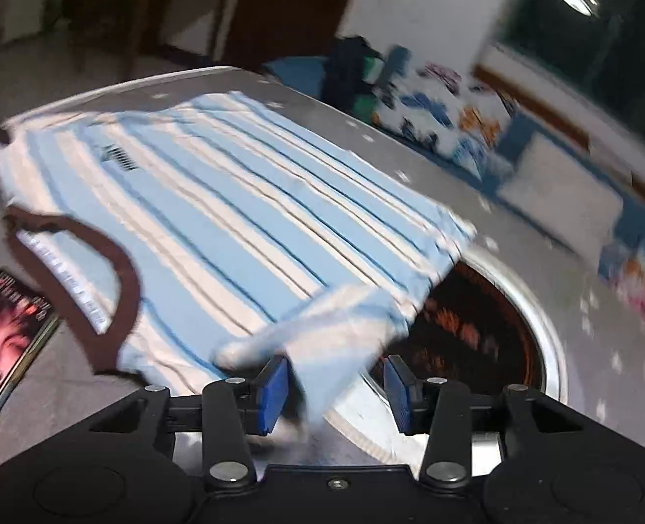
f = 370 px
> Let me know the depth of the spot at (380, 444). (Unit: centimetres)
21.7 centimetres.
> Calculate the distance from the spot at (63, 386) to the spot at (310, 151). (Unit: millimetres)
392 millimetres.
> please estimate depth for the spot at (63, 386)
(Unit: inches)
6.9 inches.
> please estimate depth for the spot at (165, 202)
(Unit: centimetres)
31.3 centimetres.
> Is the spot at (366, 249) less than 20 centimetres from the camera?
No.
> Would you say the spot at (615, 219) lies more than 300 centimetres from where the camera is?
No.
